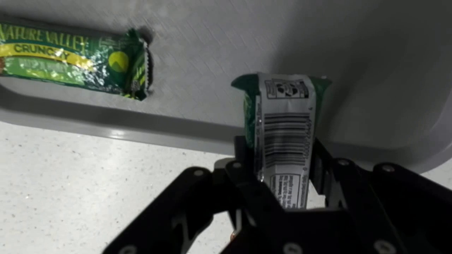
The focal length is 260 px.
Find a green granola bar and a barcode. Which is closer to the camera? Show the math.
Green granola bar: pixel (99, 64), depth: about 17.7 cm
Barcode: pixel (287, 129), depth: about 14.0 cm
Compare the depths: 14.0 < 17.7
Closer: barcode
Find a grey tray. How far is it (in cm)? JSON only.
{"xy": [366, 42], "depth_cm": 19.4}
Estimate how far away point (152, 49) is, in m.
0.197
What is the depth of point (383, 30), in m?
0.191
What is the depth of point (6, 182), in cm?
24.3
